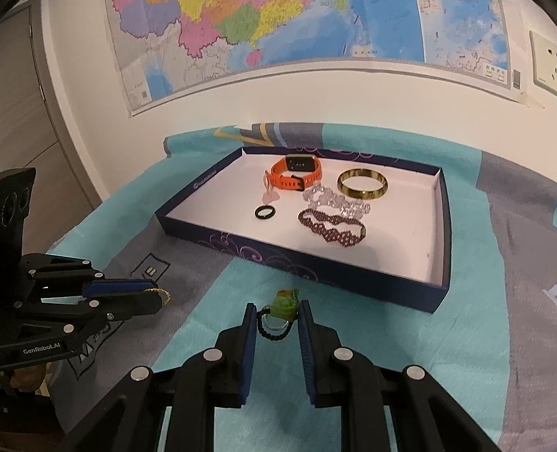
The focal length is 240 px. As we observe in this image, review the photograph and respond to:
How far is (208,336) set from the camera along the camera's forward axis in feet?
0.524

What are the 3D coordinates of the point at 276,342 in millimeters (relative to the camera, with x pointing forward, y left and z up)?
(149, 1, -79)

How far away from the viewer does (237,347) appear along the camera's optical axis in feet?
0.265

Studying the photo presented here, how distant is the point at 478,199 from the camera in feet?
0.708

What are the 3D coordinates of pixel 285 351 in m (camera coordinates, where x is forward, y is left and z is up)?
(0.142, -0.005, -0.082)

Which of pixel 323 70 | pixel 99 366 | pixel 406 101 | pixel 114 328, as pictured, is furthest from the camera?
pixel 323 70

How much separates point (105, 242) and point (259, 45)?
0.406 m

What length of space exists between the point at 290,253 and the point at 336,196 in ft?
0.369

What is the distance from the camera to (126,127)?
2.199 ft

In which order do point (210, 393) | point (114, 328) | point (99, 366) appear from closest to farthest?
1. point (210, 393)
2. point (99, 366)
3. point (114, 328)

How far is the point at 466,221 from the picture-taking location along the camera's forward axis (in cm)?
20.1

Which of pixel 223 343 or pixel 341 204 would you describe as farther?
pixel 341 204

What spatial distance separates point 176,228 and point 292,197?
0.447 ft

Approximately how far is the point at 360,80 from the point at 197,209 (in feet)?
0.979

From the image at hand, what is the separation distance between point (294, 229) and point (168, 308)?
14.1 centimetres

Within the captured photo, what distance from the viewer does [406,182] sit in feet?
0.874

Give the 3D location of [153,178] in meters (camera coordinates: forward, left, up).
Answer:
(0.447, 0.259, 0.104)

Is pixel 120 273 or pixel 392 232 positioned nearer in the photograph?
pixel 392 232

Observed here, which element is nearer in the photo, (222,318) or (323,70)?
(222,318)

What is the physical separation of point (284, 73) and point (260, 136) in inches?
5.10

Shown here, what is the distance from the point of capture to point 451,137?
269mm

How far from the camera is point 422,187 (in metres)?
0.257

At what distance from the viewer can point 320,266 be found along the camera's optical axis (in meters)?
0.167
